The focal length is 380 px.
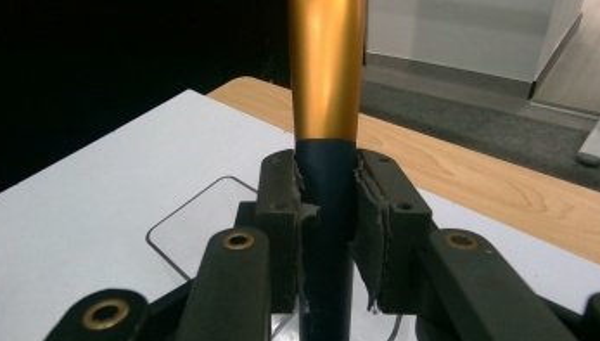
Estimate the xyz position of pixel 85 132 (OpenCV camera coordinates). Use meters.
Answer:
(-0.462, -0.082, 0.792)

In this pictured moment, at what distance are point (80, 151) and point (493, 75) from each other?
1634mm

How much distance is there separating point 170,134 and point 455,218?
1.095 feet

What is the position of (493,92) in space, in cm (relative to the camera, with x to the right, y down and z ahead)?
(83.6, -33.7, 163.7)

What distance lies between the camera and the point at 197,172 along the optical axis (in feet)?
1.309

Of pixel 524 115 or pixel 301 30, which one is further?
pixel 524 115

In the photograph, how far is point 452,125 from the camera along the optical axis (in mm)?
1504

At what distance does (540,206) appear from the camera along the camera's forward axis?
13.09 inches

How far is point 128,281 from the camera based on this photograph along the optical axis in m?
0.301

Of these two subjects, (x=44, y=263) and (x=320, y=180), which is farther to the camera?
(x=44, y=263)

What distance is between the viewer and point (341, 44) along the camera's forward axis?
0.083 metres

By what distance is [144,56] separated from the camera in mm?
847

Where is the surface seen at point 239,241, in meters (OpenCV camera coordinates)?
(-0.011, 0.013, 0.068)

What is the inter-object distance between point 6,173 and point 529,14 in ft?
5.529

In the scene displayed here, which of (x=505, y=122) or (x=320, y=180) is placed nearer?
(x=320, y=180)

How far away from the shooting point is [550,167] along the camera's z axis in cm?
127.4

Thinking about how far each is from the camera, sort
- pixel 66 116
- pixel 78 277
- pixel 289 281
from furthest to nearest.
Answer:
pixel 66 116 > pixel 78 277 > pixel 289 281

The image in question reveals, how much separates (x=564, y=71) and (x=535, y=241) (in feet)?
5.926

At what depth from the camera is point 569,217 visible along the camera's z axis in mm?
320

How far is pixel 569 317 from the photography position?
60 millimetres

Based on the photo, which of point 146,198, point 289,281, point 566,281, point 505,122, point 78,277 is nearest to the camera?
point 289,281

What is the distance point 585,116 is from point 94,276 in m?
1.725

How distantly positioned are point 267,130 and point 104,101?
0.541 m
